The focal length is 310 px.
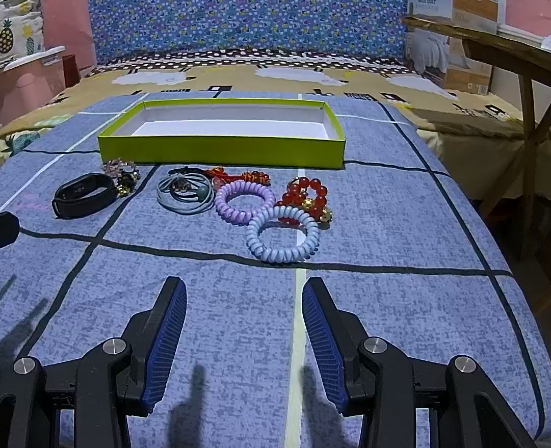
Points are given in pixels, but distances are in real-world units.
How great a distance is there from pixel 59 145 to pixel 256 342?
40.6 centimetres

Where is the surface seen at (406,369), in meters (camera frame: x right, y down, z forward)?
(0.034, 0.037, 0.070)

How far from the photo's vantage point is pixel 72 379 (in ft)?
0.20

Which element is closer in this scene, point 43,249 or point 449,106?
point 43,249

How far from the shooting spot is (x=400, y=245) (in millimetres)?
233

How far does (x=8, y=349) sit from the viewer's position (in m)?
0.13

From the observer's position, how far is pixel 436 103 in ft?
2.94

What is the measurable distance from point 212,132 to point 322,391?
34.9 centimetres

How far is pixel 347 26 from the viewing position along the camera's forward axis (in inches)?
52.19

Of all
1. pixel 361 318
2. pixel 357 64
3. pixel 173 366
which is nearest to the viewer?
pixel 173 366

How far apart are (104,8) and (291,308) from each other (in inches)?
69.29

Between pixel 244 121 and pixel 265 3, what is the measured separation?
4.015 ft

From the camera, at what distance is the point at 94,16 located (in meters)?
1.18

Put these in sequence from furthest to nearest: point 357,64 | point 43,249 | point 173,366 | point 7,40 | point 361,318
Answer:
point 357,64 > point 7,40 > point 43,249 > point 361,318 > point 173,366

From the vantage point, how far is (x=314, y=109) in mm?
431

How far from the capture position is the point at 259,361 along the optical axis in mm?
154

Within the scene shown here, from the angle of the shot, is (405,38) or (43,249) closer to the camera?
(43,249)

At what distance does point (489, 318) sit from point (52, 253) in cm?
32.5

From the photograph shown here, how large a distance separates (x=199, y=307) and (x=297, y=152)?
7.81 inches

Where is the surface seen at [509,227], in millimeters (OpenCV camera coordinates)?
(773, 22, 818)

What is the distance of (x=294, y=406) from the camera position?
0.13m

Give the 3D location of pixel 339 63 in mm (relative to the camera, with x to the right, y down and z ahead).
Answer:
(311, -727, 1286)

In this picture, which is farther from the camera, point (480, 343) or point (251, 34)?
point (251, 34)
